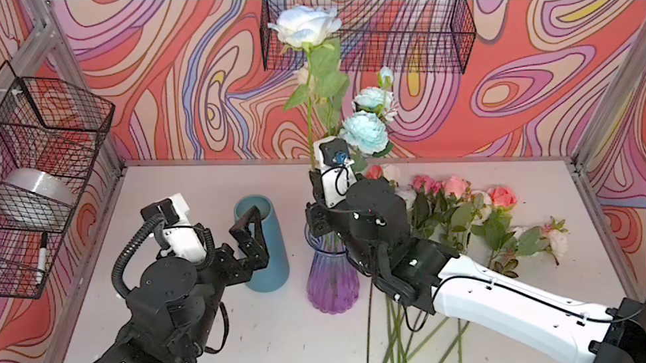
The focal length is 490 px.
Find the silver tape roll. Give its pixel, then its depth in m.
(55, 187), 0.749 m
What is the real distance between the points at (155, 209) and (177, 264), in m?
0.084
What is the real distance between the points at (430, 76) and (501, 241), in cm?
40.4
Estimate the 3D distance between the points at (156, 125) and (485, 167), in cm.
83.8
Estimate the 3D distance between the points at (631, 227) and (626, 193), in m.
0.079
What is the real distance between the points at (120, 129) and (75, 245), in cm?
29.8
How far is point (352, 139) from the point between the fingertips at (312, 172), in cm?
8.1
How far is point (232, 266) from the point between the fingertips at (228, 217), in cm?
10.7
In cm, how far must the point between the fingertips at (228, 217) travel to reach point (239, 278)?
10.9
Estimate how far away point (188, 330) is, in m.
0.525
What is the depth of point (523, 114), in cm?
118.8
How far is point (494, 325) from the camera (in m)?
0.541
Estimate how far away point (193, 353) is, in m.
0.555
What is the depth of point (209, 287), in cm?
58.3
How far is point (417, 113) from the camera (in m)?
1.182
